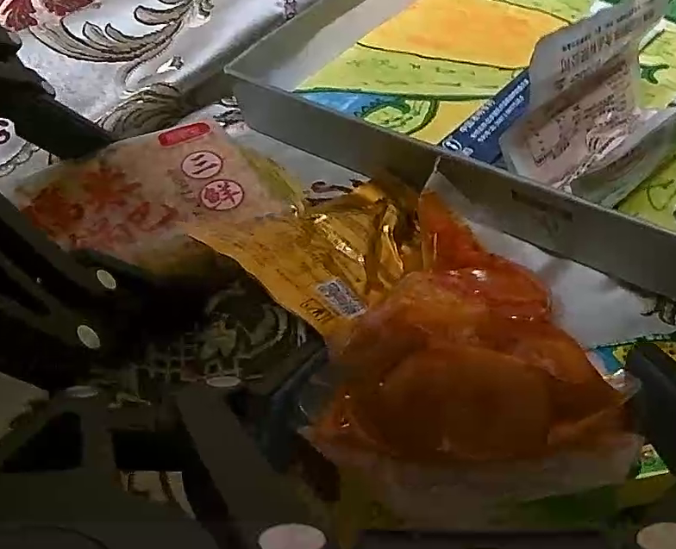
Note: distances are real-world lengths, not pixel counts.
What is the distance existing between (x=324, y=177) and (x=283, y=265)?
3.69 inches

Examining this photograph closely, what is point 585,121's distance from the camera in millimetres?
216

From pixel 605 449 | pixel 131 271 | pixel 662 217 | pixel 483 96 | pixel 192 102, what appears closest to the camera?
pixel 605 449

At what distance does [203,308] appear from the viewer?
8.38 inches

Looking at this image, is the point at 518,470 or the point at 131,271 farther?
the point at 131,271

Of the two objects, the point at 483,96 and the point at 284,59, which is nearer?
the point at 483,96

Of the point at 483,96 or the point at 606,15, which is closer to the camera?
the point at 606,15

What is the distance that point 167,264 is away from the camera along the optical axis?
8.14 inches

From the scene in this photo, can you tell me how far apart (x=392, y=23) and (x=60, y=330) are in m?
0.30

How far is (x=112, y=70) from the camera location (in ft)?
1.03

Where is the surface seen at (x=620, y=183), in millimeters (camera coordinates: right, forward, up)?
(100, 211, 32)

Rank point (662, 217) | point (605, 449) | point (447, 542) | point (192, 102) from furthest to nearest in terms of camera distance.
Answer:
point (192, 102), point (662, 217), point (605, 449), point (447, 542)

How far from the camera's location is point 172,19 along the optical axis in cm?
33.6

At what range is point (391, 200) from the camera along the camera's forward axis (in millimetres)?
232

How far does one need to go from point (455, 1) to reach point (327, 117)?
0.17 metres

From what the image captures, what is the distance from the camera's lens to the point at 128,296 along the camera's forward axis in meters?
0.18

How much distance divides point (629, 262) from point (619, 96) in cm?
7.5

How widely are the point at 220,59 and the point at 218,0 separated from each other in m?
0.04

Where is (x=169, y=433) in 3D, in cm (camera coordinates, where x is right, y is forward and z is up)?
(-2.5, 8.9, -2.3)

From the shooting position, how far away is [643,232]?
183 mm

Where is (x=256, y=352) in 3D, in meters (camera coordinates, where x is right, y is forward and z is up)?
(-0.026, 0.200, -0.024)

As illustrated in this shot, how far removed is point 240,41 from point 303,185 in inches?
4.50

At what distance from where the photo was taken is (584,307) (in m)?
0.20
